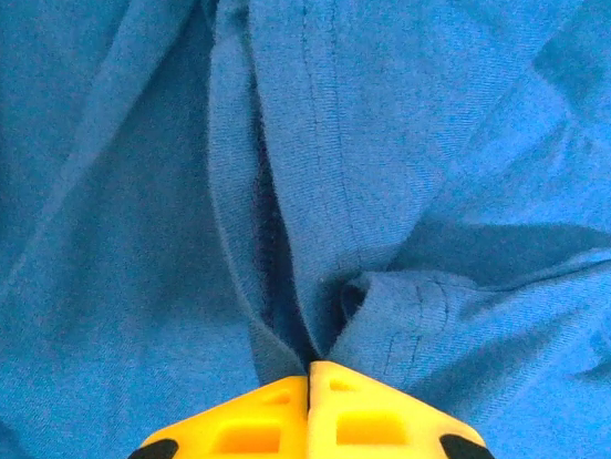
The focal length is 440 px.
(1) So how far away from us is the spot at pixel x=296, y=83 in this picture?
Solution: 111 mm.
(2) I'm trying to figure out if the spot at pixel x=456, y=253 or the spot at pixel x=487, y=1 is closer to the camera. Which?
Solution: The spot at pixel x=487, y=1.
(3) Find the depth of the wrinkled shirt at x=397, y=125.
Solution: 120 mm.
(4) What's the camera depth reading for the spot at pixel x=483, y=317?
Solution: 132 mm.
